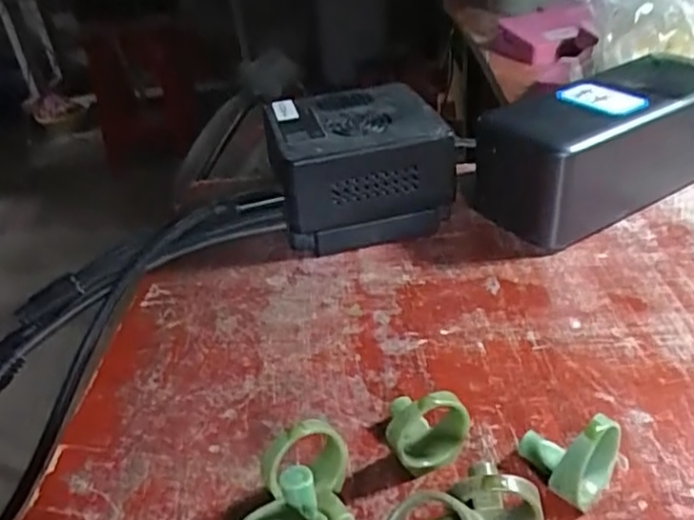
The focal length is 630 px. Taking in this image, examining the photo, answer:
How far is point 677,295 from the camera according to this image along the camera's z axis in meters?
0.242

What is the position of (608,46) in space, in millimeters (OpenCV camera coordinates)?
(157, -128, 373)

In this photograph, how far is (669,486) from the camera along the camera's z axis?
17.4 centimetres

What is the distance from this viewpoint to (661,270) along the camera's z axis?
0.835ft

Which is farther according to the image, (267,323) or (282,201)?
(282,201)

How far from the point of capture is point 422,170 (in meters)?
0.271

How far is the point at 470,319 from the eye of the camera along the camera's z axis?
24.2 centimetres

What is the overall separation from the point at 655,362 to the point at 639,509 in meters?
0.061

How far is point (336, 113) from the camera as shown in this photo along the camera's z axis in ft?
0.968

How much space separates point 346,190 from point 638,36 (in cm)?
22.4

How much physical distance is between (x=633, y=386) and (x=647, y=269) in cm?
7.0

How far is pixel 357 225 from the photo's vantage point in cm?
28.3

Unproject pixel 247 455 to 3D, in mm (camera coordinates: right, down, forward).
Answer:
(-31, 61, 197)

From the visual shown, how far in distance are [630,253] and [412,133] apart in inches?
4.21

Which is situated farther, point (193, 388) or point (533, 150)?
point (533, 150)

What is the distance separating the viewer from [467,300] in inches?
9.92

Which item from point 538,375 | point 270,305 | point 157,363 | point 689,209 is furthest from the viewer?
point 689,209

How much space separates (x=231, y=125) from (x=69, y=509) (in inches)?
53.76

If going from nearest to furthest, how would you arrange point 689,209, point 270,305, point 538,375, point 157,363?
point 538,375 → point 157,363 → point 270,305 → point 689,209

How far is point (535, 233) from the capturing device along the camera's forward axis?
0.909 feet

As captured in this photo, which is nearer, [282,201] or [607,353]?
[607,353]

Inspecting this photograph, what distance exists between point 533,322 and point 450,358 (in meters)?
0.038

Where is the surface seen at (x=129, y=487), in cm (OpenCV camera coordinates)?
(-6.6, 6.9, 19.1)
